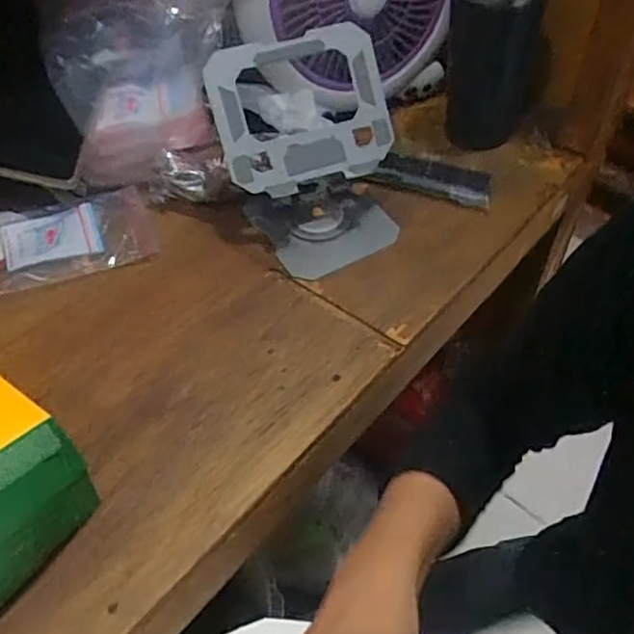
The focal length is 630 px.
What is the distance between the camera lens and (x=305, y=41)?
52.5 cm

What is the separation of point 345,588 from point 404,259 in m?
0.330

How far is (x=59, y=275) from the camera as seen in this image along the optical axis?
560 mm

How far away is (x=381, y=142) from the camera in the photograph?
54.2 cm

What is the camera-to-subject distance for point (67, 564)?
398 mm

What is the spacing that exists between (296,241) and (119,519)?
283mm

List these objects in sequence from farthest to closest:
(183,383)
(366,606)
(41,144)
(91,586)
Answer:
(41,144)
(183,383)
(91,586)
(366,606)

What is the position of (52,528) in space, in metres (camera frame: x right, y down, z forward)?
(-0.163, 0.131, 0.388)

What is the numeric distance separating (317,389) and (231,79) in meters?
0.264

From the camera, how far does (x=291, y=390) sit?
48.1 cm

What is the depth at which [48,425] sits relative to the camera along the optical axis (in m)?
0.358

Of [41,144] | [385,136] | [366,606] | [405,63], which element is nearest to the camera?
[366,606]

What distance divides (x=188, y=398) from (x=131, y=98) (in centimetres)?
31.4

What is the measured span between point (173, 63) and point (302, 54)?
14.2cm

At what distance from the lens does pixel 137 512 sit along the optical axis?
1.384ft

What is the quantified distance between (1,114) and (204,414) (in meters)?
0.350

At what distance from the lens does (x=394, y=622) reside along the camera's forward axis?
11.14 inches

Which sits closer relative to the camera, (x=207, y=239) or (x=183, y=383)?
(x=183, y=383)

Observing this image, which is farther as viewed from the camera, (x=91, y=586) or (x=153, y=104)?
(x=153, y=104)

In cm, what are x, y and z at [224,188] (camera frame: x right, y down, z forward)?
(-8.5, -11.8, 57.9)

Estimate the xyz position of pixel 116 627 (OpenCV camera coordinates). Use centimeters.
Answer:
(-12.1, 18.8, 37.9)

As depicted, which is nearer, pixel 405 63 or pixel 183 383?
pixel 183 383

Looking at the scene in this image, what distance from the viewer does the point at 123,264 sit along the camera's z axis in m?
0.570
